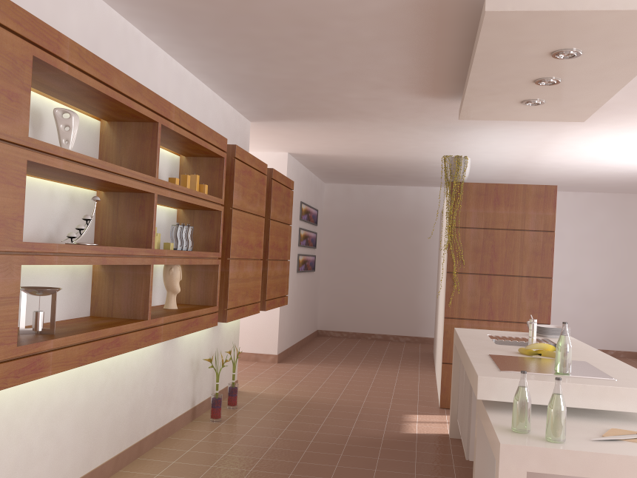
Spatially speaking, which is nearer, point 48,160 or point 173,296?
point 48,160

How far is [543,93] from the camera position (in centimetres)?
409

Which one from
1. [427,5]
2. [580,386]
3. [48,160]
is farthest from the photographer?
[427,5]

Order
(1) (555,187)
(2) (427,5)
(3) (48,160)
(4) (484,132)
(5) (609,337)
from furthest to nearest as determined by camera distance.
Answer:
(5) (609,337) > (4) (484,132) > (1) (555,187) > (2) (427,5) > (3) (48,160)

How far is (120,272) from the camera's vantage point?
10.4ft

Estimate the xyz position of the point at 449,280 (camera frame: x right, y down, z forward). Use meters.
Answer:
(1.15, 0.37, 5.77)

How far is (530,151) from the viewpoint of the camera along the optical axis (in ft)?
22.6

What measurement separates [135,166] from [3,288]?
1.24m

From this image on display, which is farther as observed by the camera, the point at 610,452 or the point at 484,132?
the point at 484,132

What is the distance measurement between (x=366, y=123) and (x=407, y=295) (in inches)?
200

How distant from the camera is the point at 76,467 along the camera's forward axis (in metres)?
3.24

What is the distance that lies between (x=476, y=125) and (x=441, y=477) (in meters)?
3.13

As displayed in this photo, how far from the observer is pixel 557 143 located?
20.9 ft

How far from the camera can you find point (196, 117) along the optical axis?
15.4 feet

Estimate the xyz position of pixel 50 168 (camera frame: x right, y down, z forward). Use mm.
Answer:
(-947, -249, 2327)

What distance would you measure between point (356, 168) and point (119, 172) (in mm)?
6240

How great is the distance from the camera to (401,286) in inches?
414

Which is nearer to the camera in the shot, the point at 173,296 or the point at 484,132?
the point at 173,296

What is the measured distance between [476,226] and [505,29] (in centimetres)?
289

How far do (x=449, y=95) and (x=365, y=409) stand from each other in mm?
2667

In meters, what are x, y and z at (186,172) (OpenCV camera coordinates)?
(-0.85, -0.43, 4.23)

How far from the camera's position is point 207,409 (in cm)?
521

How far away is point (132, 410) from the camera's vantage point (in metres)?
3.86
